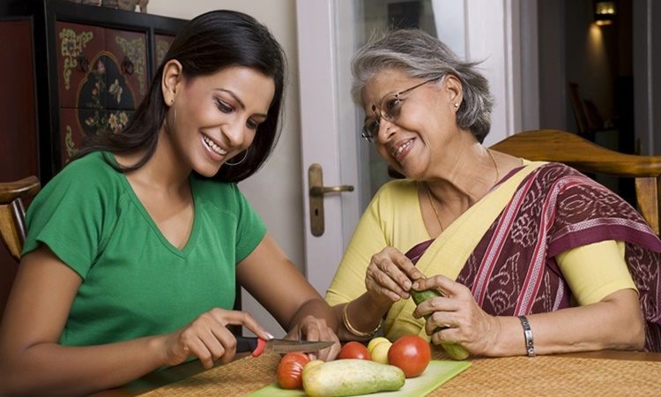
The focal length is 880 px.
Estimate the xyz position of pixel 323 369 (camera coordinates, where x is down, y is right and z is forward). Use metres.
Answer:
(0.25, -0.01, 1.30)

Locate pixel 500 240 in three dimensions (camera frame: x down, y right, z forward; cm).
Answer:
(9, 37, 191)

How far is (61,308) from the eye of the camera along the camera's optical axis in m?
1.54

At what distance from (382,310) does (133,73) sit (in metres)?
1.64

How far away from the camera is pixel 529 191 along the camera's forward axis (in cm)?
193

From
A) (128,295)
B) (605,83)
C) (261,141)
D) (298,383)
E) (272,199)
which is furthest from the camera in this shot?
(605,83)

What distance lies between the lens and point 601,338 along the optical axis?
5.43ft

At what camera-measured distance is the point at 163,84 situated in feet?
5.84

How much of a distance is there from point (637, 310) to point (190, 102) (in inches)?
38.2

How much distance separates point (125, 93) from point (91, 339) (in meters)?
1.54

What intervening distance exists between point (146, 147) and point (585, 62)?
6452 millimetres

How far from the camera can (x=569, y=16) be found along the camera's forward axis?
7305 millimetres

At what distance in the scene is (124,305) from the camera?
1.68 m

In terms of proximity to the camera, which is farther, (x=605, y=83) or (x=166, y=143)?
(x=605, y=83)

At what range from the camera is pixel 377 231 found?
2086 mm

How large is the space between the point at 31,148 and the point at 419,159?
139 centimetres

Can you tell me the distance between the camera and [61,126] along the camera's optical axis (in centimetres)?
278

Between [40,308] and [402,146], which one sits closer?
[40,308]

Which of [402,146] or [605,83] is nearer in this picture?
[402,146]

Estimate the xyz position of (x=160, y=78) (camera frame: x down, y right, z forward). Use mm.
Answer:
(-244, -347, 1798)

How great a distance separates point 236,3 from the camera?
12.0ft

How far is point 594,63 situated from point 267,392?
7.09m

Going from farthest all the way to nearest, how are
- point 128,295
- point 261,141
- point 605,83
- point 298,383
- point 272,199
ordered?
point 605,83, point 272,199, point 261,141, point 128,295, point 298,383
